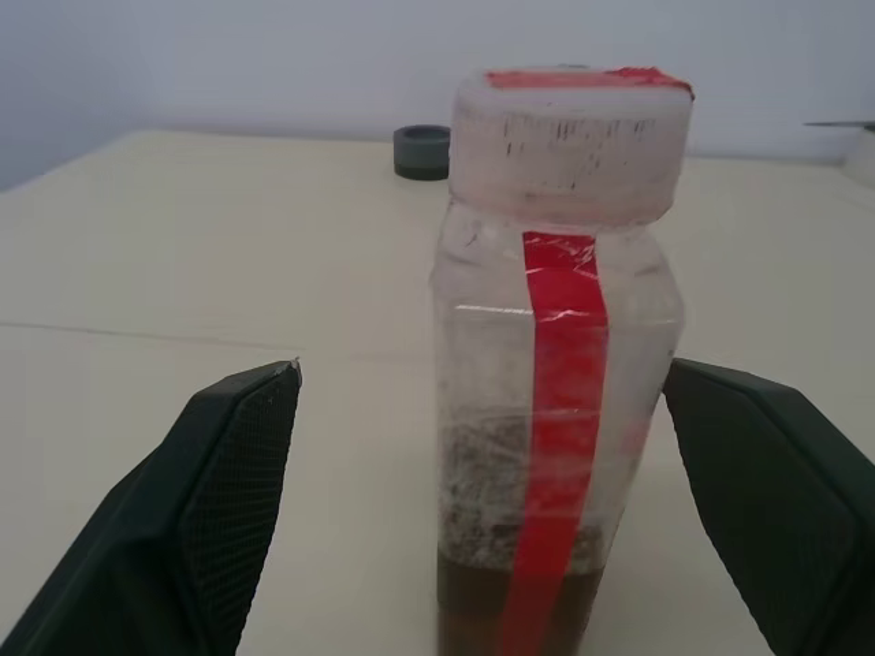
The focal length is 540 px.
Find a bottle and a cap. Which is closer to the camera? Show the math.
Bottle: pixel (561, 308), depth ≈ 7.9 cm
Cap: pixel (420, 144), depth ≈ 49.4 cm
Comparison: 7.9 < 49.4
Closer: bottle
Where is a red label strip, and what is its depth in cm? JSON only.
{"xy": [561, 260], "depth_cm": 8.2}
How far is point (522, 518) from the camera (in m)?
0.102
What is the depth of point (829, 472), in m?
0.061
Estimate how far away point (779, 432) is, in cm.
6.8
